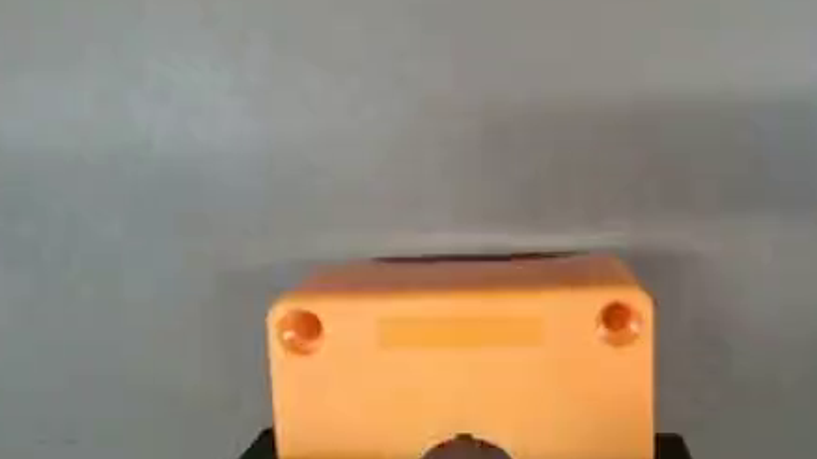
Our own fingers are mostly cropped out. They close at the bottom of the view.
- in gripper-cam coordinates, is the orange box located at (467, 396) an up move or a down move?
A: up
B: down
- A
- depth of the orange box located at (467, 396)
A: 0.132 m
B: 0.196 m
- A
